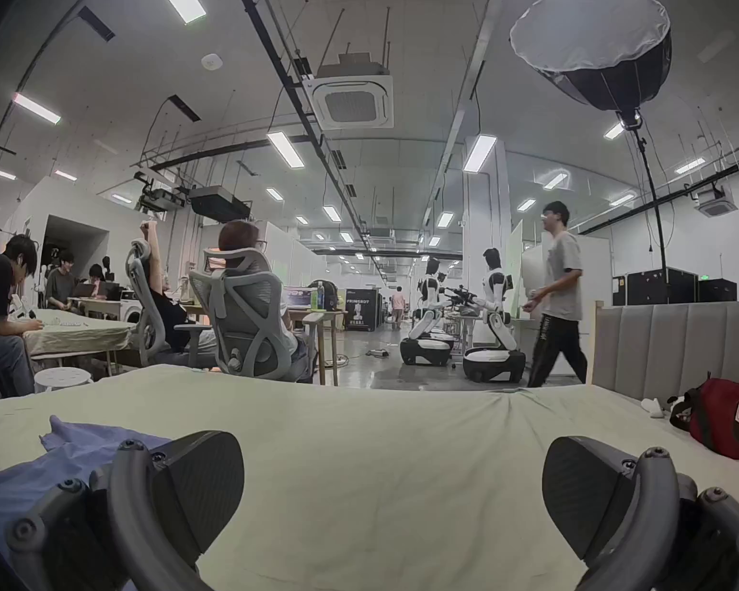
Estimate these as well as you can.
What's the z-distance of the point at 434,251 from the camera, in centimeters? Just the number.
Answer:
764.3
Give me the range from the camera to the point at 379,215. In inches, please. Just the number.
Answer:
325.7
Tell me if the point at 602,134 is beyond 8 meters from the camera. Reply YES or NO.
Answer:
NO
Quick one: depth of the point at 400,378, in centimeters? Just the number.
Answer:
305.3
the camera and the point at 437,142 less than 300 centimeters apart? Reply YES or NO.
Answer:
NO
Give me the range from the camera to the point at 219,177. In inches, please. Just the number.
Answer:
257.3
